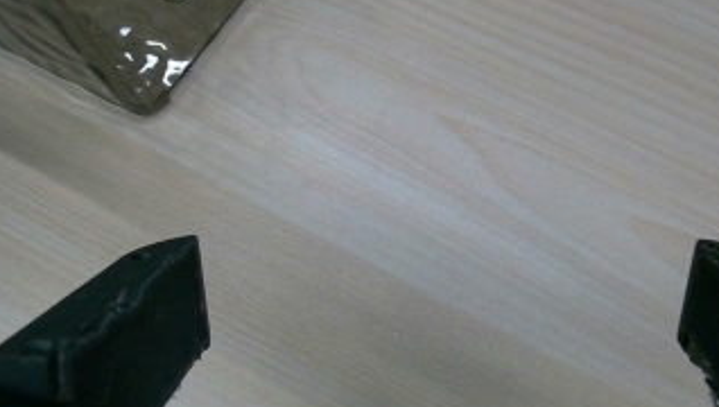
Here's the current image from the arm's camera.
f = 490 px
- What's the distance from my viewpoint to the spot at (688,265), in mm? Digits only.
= 183
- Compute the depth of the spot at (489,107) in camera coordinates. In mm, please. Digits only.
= 210
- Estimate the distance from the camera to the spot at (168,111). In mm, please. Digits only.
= 211
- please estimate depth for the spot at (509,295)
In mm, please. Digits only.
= 180
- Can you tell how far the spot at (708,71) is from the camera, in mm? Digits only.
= 215
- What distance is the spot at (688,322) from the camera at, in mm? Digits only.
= 82
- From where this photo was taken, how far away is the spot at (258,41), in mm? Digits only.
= 223
